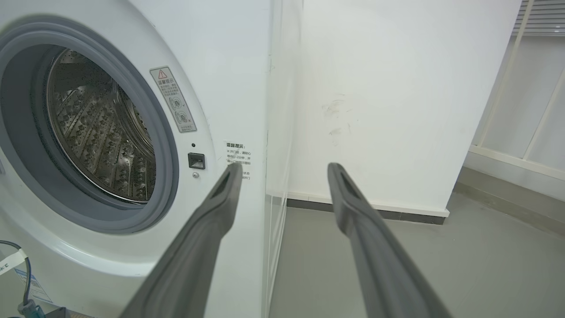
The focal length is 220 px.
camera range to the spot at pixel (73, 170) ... 44.7 centimetres
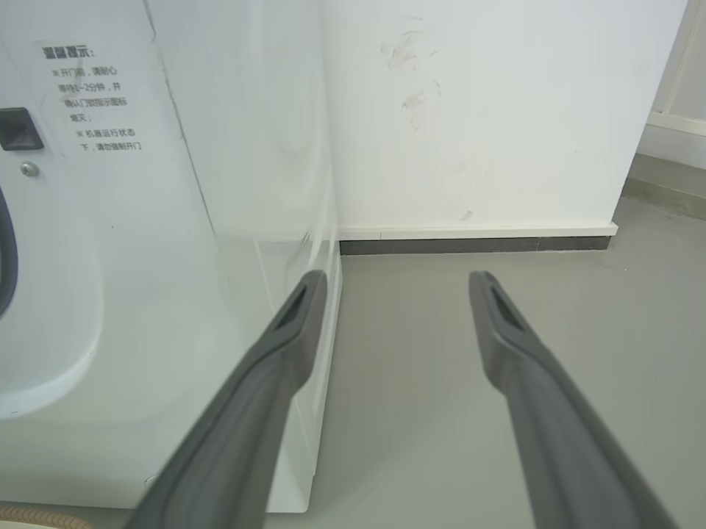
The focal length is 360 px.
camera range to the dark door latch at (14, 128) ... 20.3 centimetres
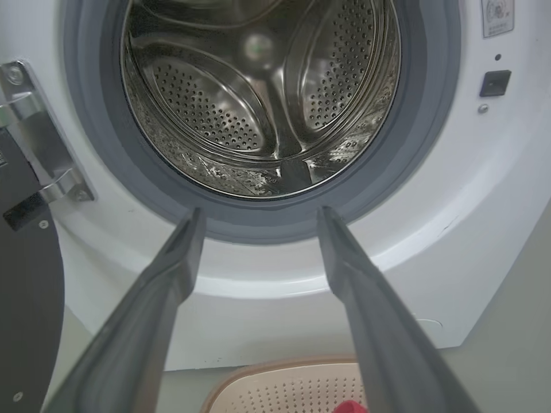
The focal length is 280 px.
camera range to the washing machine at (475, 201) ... 30.6 centimetres
